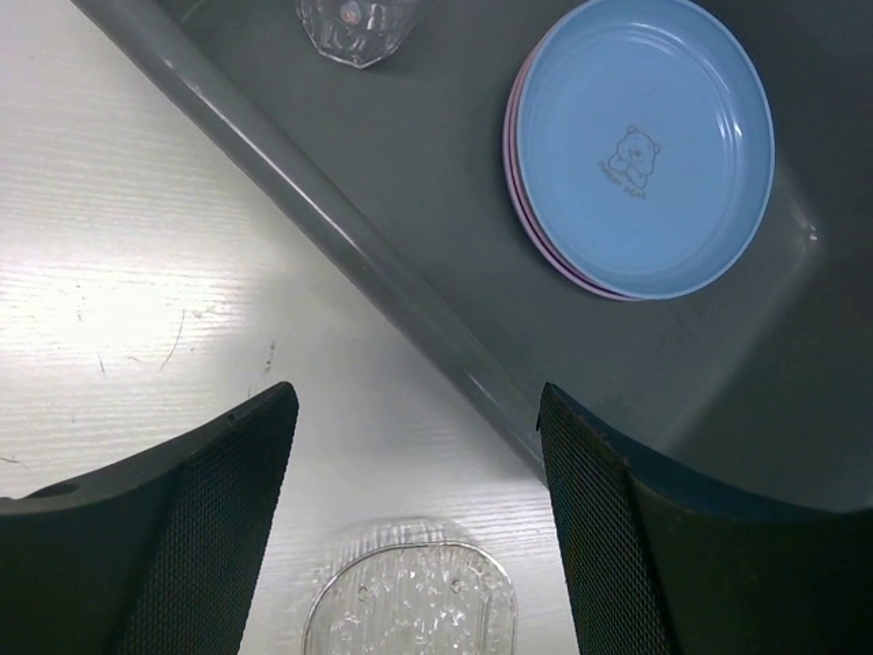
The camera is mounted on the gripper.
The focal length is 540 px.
- Which half of the picture would contain the glossy round blue plate @ 637,145, right or left, after a flip that keeps the left and right edges where they are?
(A) right
(B) left
- (A)
- Where would the glossy round blue plate @ 637,145 land, bottom or top, once the image is given a quarter-turn counterclockwise?
(A) top
(B) bottom
- (A)
